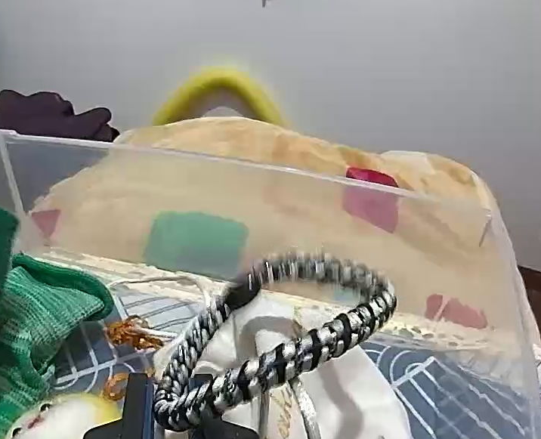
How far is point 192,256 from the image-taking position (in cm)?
23.0

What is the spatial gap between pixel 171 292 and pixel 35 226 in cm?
8.9

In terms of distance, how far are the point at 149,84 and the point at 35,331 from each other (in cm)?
142.7

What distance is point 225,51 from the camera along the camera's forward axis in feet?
4.595

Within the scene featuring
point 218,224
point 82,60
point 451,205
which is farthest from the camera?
point 82,60

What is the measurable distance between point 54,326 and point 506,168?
5.215 feet

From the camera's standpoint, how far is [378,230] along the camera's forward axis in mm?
205

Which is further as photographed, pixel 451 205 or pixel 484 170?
pixel 484 170

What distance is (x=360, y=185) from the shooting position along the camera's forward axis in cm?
19.7

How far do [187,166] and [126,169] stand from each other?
31 millimetres

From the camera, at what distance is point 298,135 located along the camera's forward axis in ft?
2.358

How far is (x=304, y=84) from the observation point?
1427mm

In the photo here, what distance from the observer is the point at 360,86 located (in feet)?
4.619

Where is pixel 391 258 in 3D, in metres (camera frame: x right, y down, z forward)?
(0.056, 0.017, 0.210)

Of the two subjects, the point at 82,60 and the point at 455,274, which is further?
the point at 82,60

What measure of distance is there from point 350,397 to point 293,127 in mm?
1414

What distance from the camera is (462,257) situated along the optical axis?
0.201 meters

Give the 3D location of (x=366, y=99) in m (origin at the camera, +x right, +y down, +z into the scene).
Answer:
(0.313, -0.377, 1.424)

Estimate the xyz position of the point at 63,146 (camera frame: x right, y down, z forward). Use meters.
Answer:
(-0.100, -0.038, 0.214)

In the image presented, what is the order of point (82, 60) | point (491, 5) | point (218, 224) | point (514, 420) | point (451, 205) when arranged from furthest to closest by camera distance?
point (82, 60), point (491, 5), point (218, 224), point (451, 205), point (514, 420)

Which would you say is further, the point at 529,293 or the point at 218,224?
the point at 529,293

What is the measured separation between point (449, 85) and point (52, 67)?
132.3cm

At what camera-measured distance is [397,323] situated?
227 mm
